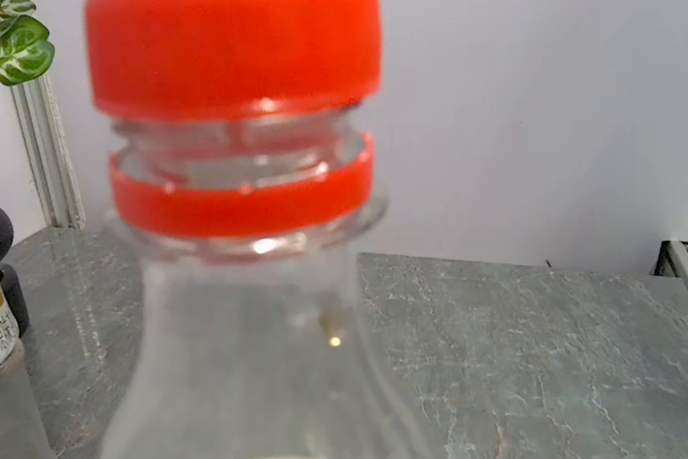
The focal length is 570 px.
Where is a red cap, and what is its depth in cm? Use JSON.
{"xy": [223, 37], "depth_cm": 5.8}
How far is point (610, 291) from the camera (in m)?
0.48
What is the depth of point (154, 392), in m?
0.08
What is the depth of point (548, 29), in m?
0.51
